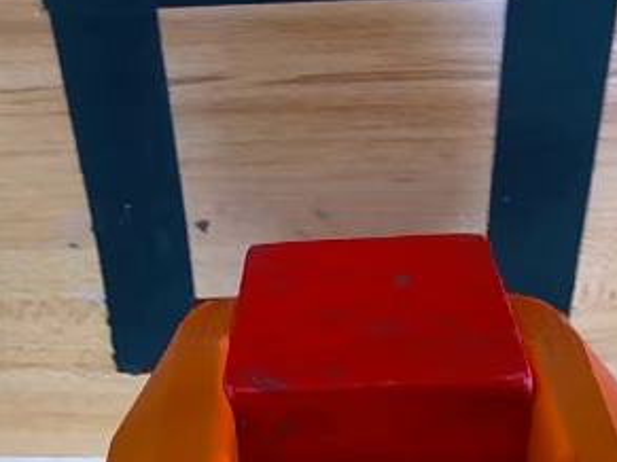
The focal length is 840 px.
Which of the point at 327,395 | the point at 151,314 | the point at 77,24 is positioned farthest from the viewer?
the point at 151,314

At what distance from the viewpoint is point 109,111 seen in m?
0.16

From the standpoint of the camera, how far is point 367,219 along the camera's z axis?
0.563 feet

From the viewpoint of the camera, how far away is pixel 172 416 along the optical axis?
10.7 cm

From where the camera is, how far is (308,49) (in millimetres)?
155

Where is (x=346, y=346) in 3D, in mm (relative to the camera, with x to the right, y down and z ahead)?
(5, 16, 114)

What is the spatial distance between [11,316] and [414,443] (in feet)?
0.37

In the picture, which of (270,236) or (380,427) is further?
(270,236)

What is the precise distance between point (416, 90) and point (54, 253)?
0.273ft

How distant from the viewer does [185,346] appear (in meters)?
0.12

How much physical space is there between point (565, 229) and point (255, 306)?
77 mm

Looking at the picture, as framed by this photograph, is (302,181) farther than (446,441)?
Yes

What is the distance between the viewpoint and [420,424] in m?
0.11

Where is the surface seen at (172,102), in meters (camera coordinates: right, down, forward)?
(-0.026, -0.024, 0.161)

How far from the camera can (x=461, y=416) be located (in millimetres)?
108

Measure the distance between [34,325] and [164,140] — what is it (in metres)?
0.06

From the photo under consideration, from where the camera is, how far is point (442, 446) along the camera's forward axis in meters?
0.11

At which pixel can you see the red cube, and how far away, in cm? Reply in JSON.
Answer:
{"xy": [376, 350], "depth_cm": 11.3}
